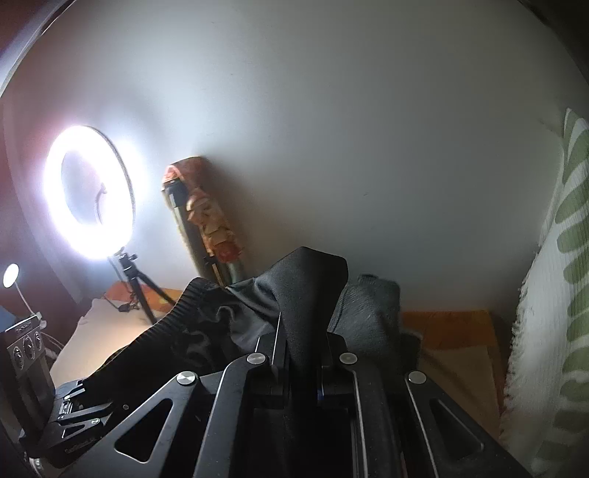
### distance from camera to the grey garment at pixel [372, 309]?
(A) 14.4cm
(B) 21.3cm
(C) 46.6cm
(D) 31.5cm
B

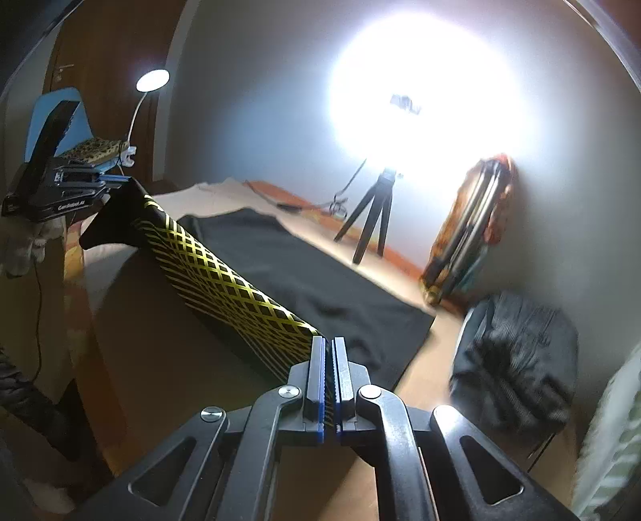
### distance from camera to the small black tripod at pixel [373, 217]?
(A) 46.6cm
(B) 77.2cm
A

